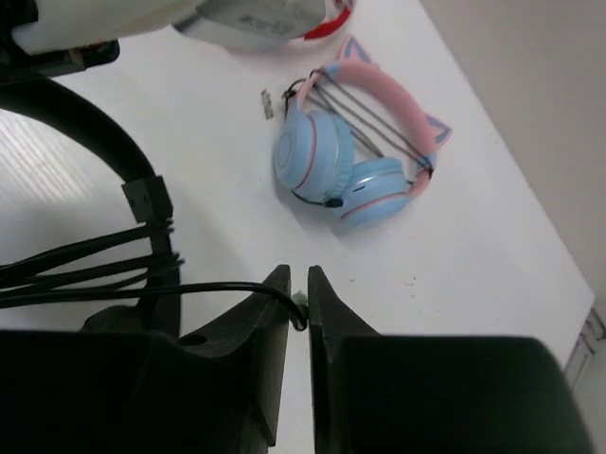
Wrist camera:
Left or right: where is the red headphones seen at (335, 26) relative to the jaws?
right

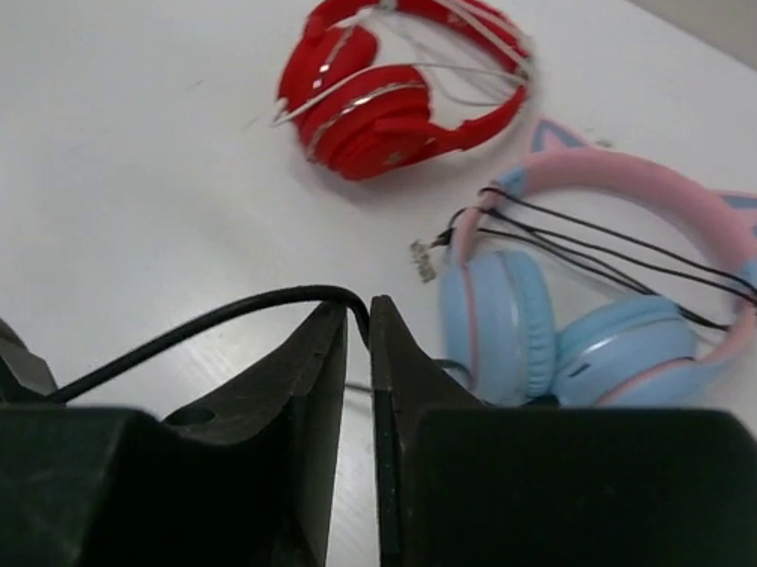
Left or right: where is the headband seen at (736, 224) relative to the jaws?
right

